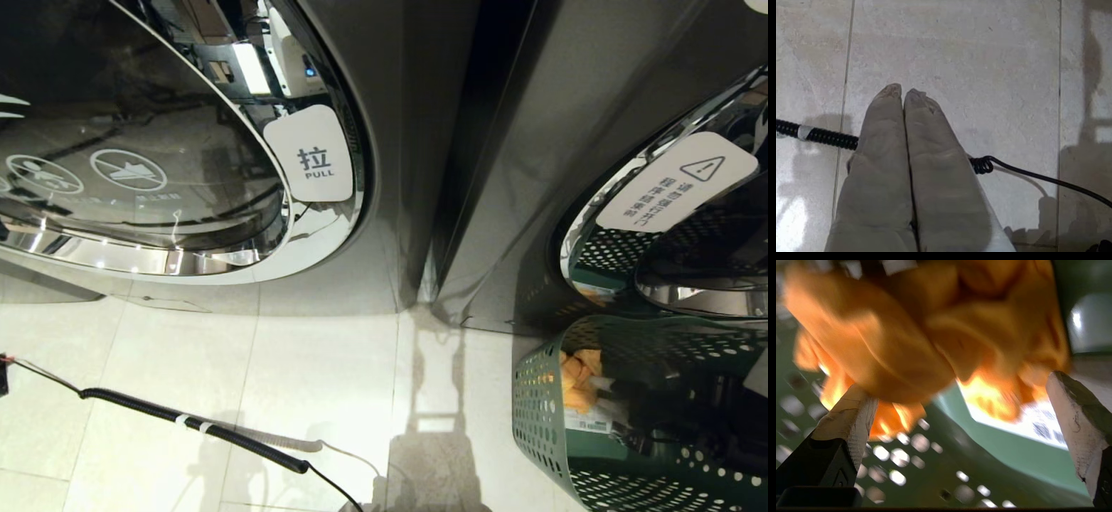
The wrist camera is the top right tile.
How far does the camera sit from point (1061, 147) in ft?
2.272

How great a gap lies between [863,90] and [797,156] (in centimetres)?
14.2

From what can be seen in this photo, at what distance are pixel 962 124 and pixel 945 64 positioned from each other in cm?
9.8

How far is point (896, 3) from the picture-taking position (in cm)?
67.9

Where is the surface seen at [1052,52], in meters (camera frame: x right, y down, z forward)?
(0.166, -0.116, 0.714)

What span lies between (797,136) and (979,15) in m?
0.344

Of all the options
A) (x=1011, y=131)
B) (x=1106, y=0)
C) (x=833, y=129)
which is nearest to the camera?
(x=833, y=129)

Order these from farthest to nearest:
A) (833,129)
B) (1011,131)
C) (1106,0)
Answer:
(1106,0) > (1011,131) > (833,129)

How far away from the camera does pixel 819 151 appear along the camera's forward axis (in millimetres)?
620

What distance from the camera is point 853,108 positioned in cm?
64.3

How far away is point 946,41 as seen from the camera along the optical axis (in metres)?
0.686

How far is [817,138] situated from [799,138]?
2.7 cm

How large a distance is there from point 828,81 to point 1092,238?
46.0 centimetres

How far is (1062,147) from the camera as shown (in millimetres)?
693

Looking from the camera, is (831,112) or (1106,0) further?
(1106,0)

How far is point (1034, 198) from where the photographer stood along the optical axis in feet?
2.203

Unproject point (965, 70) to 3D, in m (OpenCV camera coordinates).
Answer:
(0.031, -0.088, 0.684)

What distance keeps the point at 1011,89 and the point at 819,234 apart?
1.202 feet

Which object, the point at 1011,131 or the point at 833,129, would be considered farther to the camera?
the point at 1011,131

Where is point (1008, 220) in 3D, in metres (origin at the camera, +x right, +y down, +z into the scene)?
(0.092, 0.140, 0.658)

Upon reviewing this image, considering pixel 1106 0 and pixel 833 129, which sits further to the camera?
pixel 1106 0

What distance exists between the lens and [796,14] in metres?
0.647

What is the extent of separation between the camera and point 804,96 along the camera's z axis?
2.071ft
